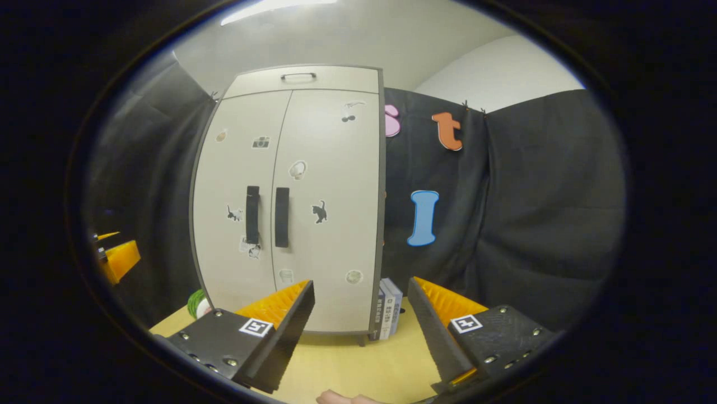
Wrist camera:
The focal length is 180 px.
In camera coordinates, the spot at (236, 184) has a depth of 38.1 cm.
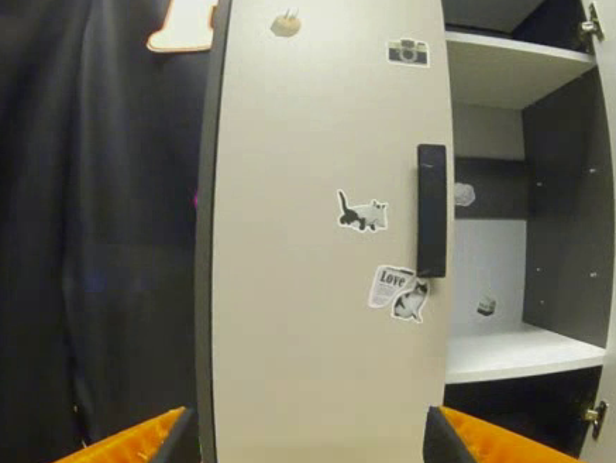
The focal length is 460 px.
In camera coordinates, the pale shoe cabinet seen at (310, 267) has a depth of 45.3 cm.
